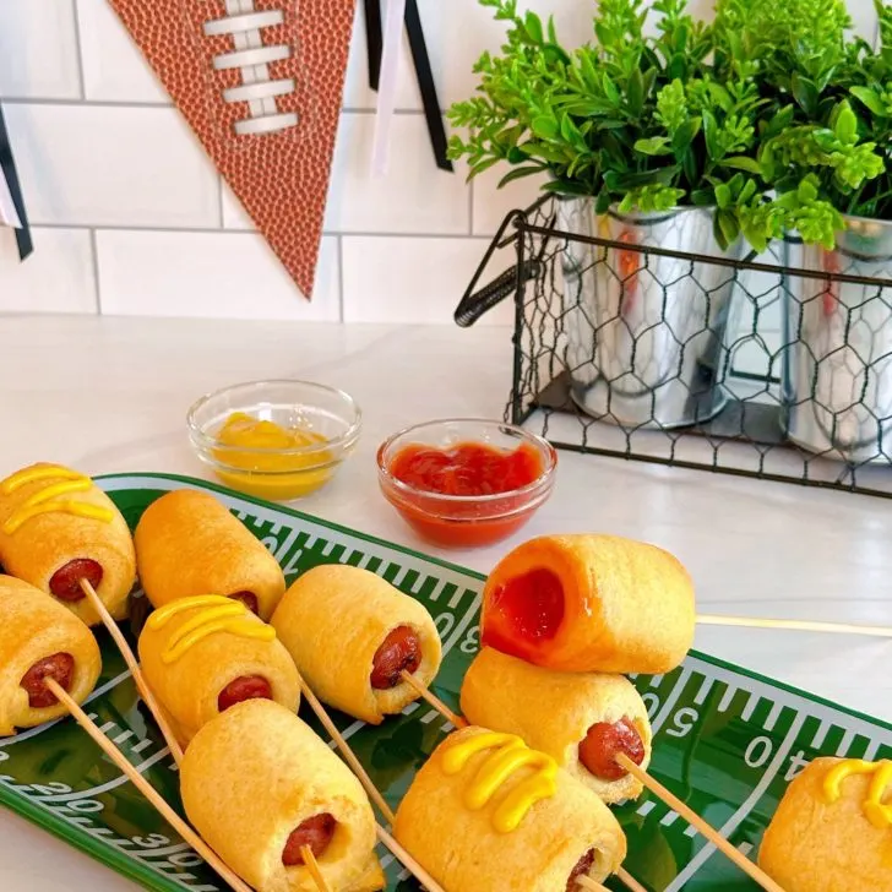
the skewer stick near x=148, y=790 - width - 0.4 cm
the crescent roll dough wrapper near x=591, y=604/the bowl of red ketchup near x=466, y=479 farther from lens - the bowl of red ketchup
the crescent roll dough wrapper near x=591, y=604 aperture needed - 4.0 cm
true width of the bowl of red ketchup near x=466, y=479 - 6.4 cm
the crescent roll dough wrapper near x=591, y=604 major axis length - 6.3 cm
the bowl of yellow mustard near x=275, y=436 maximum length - 6.5 cm
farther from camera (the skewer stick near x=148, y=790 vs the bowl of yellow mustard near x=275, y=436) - the bowl of yellow mustard
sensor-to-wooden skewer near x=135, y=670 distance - 58.3 cm
